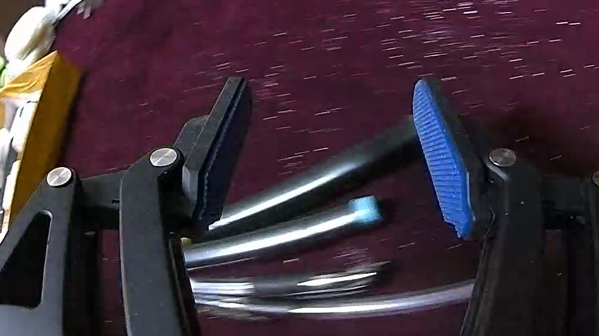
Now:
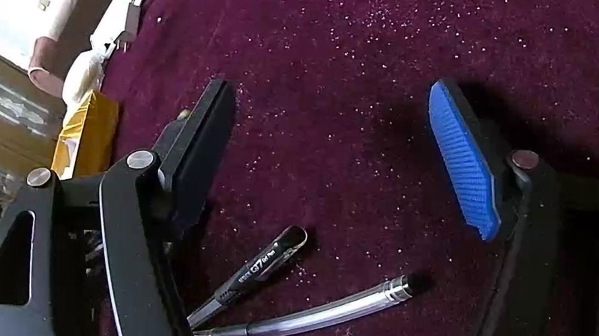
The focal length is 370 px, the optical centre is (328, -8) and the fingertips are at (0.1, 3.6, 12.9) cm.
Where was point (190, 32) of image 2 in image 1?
[188, 13]
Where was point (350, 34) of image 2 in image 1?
[406, 47]
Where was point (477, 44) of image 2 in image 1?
[529, 71]
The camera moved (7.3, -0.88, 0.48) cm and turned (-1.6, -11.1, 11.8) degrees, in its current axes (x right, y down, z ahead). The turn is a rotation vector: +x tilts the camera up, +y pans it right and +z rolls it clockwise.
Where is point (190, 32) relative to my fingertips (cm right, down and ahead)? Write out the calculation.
Same point in image 1: (188, 13)
Lens distortion: small
Without the rotation = (188, 13) rotated by (1.6, 11.1, -11.8) degrees = (271, 21)
Disparity in x = 271 - 190 = 81 px
Pixels from centre = 271 - 328 = -57 px
Depth = (focal length * move right - pixels from centre * move ahead) / disparity = (370 * 7.3 - (-57) * 0.48) / 81 = (2701 - (-27.36)) / 81 = 2728.36 / 81 = 33.7 cm
Right of the camera ≈ -13.2 cm
Down from the camera ≈ 3.8 cm
Offset = (right, down, depth) - fingertips = (-13.2, 3.8, 33.7) - (0.1, 3.6, 12.9) = (-13.3, 0.2, 20.8) cm
Between the fingers? no
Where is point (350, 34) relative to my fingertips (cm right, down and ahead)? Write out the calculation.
Same point in image 1: (406, 47)
Lens distortion: small
Without the rotation = (406, 47) rotated by (1.6, 11.1, -11.8) degrees = (494, 14)
Disparity in x = 494 - 350 = 144 px
Pixels from centre = 494 - 328 = 166 px
Depth = (focal length * move right - pixels from centre * move ahead) / disparity = (370 * 7.3 - 166 * 0.48) / 144 = (2701 - 79.68) / 144 = 2621.32 / 144 = 18.2 cm
Right of the camera = (x - centre x) * depth / focal length = (350 - 328) * 18.2 / 370 = 1.1 cm
Down from the camera = (y - centre y) * depth / focal length = (34 - (-8)) * 18.2 / 370 = 2.1 cm
Offset = (right, down, depth) - fingertips = (1.1, 2.1, 18.2) - (0.1, 3.6, 12.9) = (1.0, -1.5, 5.3) cm
Between the fingers? no
